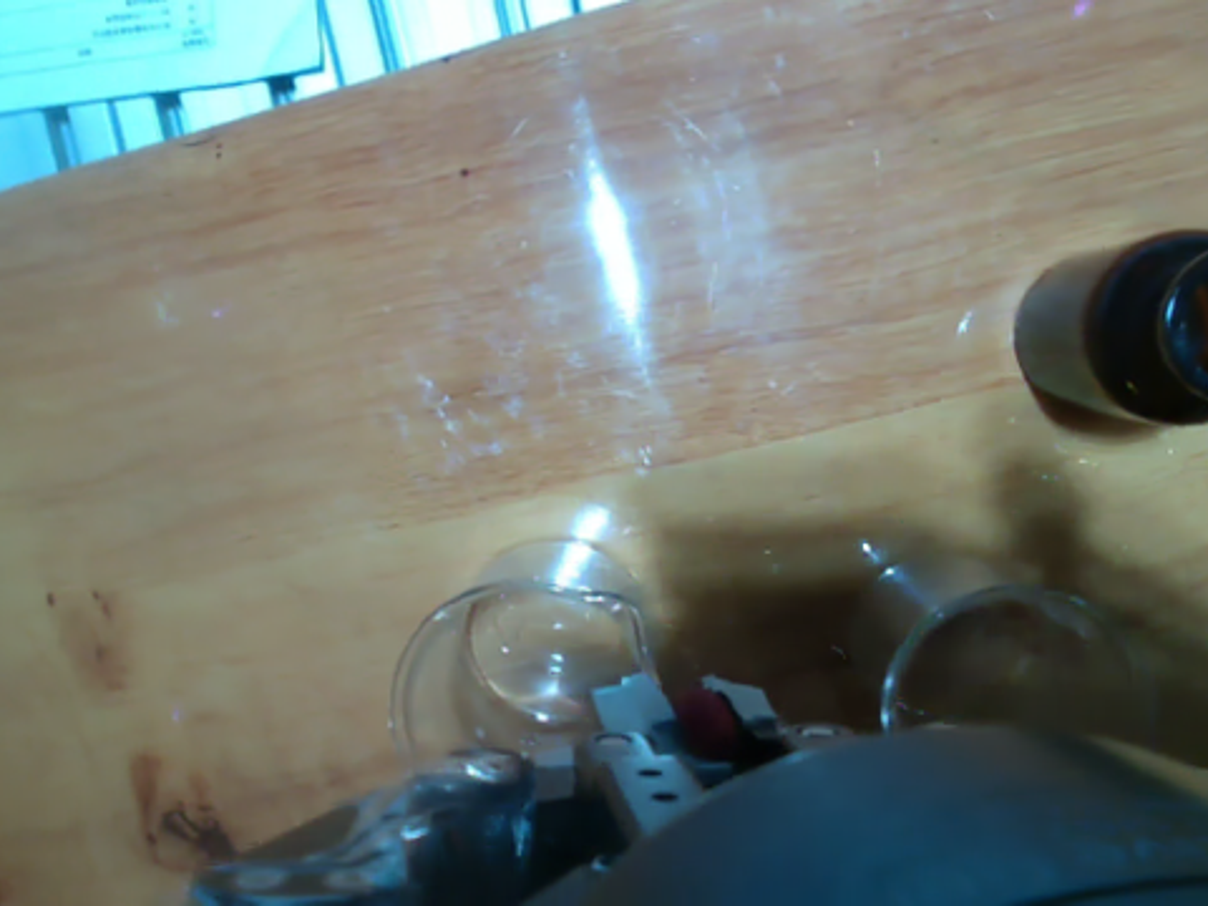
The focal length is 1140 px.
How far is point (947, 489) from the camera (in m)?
0.40
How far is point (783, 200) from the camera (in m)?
0.40
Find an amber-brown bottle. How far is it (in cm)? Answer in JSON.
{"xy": [1141, 325], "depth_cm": 30.7}
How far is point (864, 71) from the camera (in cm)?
39.5
